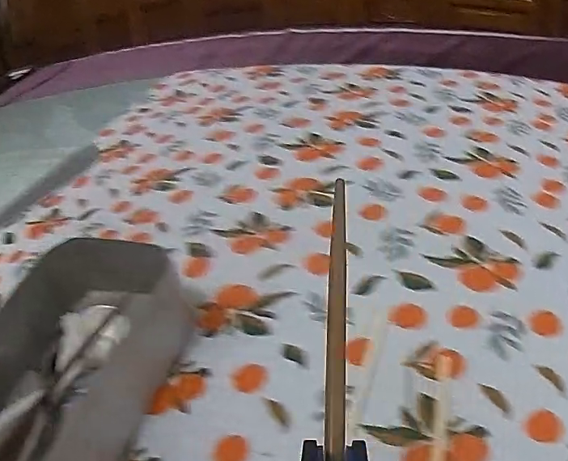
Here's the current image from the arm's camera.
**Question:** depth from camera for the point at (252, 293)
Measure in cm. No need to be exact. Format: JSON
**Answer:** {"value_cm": 34}

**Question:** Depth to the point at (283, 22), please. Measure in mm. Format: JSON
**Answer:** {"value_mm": 1312}

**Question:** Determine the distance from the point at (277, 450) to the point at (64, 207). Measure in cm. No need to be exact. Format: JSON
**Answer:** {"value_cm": 38}

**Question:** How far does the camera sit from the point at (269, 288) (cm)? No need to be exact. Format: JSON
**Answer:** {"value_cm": 34}

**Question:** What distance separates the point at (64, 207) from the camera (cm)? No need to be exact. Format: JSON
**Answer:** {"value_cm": 51}

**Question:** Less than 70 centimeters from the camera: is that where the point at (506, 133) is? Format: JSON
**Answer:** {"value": true}

